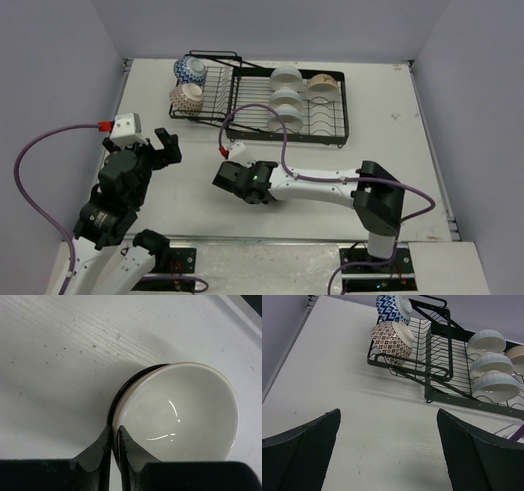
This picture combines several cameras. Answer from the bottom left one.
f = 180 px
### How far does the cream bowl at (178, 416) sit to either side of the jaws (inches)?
Right by 2.6 inches.

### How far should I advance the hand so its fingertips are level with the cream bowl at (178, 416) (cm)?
3.0 centimeters.

